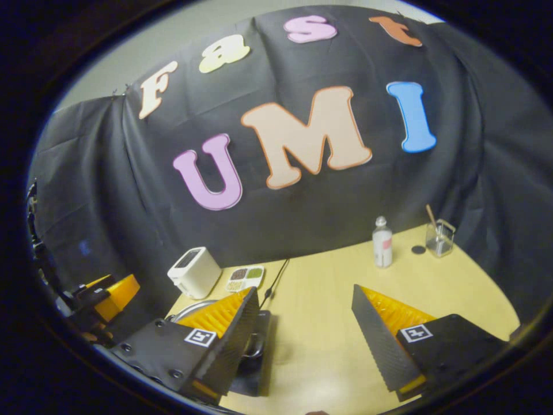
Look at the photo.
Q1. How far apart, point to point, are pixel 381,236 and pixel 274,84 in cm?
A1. 59.1

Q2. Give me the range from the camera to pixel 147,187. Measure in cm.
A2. 64.6

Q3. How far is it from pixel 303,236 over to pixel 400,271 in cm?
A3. 36.7

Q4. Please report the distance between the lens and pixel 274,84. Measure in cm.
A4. 44.0

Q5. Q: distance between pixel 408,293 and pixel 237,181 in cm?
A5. 64.7

